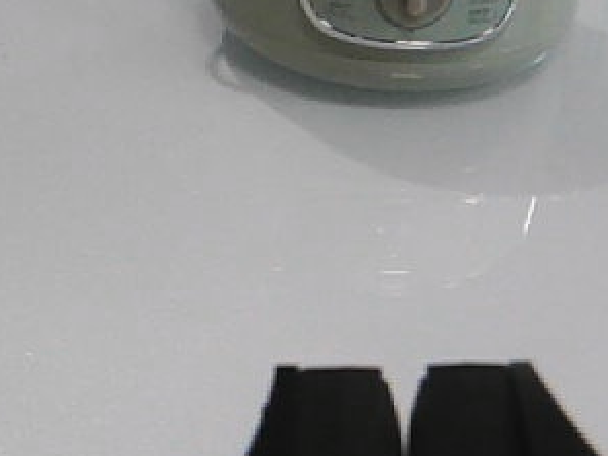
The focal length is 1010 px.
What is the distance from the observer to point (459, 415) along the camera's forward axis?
109 millimetres

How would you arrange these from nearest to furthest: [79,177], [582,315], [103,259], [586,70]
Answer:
[582,315]
[103,259]
[79,177]
[586,70]

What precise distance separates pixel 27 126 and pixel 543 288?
0.982ft

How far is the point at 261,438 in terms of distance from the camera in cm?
10.5

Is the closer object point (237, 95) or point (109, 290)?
point (109, 290)

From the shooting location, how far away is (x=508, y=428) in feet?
0.347

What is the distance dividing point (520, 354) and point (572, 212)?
0.383 ft

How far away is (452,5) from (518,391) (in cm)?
45.8

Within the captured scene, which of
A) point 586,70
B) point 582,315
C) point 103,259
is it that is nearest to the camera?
point 582,315

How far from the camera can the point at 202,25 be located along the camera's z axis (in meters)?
0.687

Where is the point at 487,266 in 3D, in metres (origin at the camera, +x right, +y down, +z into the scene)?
(0.089, 0.019, 0.484)

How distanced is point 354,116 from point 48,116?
0.572 feet

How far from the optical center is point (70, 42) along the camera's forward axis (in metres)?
0.662

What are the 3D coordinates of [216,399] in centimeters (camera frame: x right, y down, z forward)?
(-3.5, 6.9, 41.8)

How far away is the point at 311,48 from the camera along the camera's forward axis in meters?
0.579

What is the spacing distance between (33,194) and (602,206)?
29.5cm

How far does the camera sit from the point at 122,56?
649 millimetres

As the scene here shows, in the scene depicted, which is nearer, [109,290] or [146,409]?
[146,409]

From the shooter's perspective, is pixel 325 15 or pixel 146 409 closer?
pixel 146 409

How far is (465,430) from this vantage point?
0.106 meters

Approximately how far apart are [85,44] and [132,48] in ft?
0.099

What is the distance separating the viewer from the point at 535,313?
0.458 metres

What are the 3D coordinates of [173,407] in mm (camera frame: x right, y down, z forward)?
(-51, 71, 414)
